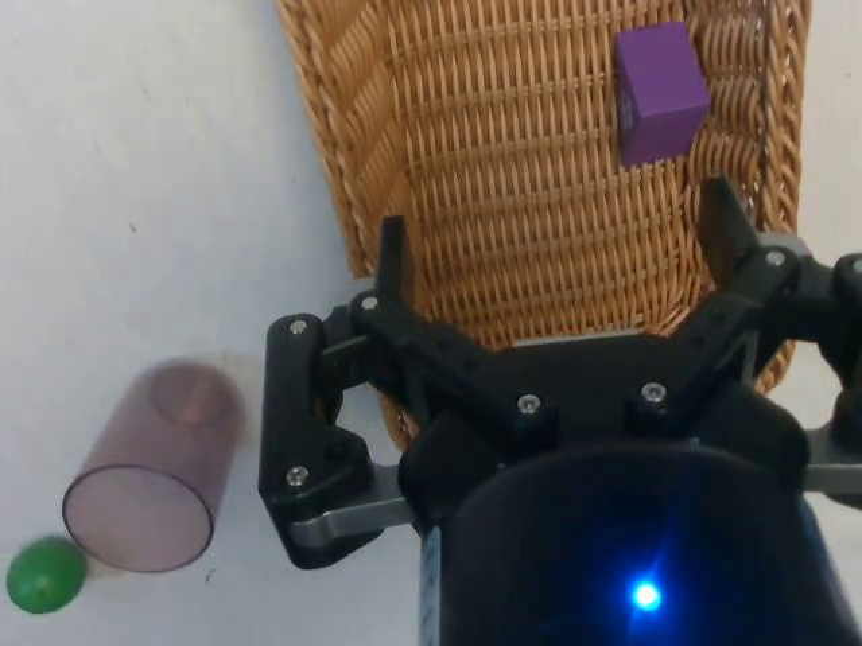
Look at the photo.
- To get to the purple block at (663, 90), must the green ball move right or left in the picture? Answer in JSON.
- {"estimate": "right"}
- Fingers open to 0.05 meters. Is the translucent pink cup narrow enough for them? Answer in JSON.
- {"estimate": false}
- Relative to the camera, is the purple block at (663, 90) closer or farther than the green ball? Answer in JSON.
- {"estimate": "closer"}
- left or right: which way does the green ball go to reach the woven wicker basket at (462, 113)? Answer in JSON.
- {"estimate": "right"}
- State whether the translucent pink cup lies to the right or left of the purple block at (663, 90) as seen in the image. Answer in JSON.
- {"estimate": "left"}
- The woven wicker basket at (462, 113) stays where it is. Does the translucent pink cup need to move up or down in the image to get there? Answer in JSON.
- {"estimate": "up"}
